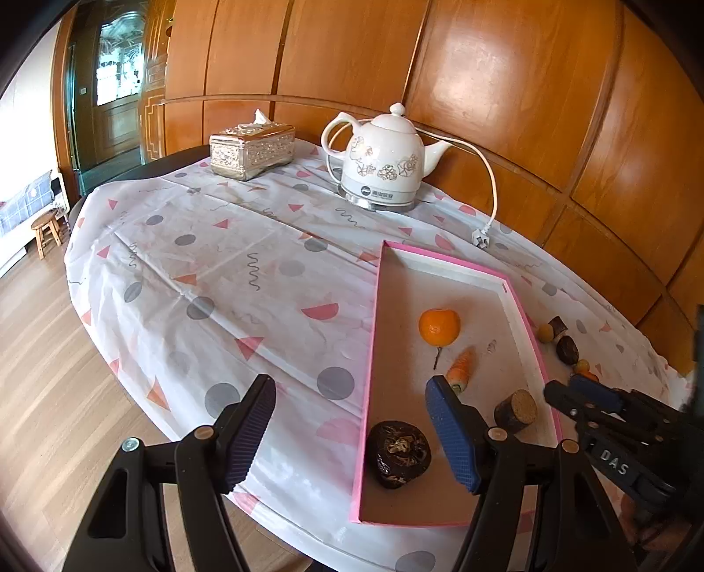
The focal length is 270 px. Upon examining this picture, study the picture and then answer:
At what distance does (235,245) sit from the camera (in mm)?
323

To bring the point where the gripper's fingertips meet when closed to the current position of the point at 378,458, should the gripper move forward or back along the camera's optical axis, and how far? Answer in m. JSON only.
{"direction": "forward", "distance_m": 0.023}

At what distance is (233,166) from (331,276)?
0.363 meters

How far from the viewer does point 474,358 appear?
256 millimetres

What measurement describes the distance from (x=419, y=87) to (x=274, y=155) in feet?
1.145

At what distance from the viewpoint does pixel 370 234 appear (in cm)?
38.4

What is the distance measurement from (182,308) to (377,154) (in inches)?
14.45

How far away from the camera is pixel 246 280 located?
282 mm

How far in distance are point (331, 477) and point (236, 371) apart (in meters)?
0.113

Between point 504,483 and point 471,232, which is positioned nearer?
point 504,483

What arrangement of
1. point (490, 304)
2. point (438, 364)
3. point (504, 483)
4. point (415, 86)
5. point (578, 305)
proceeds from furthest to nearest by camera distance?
point (415, 86)
point (578, 305)
point (490, 304)
point (438, 364)
point (504, 483)

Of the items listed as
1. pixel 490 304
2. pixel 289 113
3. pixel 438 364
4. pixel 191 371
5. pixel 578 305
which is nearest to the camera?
pixel 191 371

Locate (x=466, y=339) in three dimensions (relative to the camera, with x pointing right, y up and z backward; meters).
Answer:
(0.127, -0.036, -0.273)

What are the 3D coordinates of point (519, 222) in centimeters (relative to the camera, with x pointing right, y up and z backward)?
(36.3, 17.9, -47.5)

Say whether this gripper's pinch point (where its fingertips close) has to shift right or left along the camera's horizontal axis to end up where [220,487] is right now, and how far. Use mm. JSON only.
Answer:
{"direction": "left", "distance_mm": 34}

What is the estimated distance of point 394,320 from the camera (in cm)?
27.1

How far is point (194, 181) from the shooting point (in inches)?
17.98

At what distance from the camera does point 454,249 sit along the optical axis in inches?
15.34

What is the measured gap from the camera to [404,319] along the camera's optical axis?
27.5 centimetres

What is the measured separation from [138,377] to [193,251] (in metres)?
0.174

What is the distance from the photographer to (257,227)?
35.9 centimetres

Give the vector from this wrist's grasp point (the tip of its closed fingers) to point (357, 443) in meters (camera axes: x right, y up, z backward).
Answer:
(0.007, -0.067, -0.052)

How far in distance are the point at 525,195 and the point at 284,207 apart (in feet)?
1.550

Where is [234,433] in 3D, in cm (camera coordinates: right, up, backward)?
(-3.5, -3.8, -7.0)

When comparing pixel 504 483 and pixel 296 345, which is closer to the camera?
pixel 504 483

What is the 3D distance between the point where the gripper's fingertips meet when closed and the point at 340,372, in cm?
9.5

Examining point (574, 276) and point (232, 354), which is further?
point (574, 276)
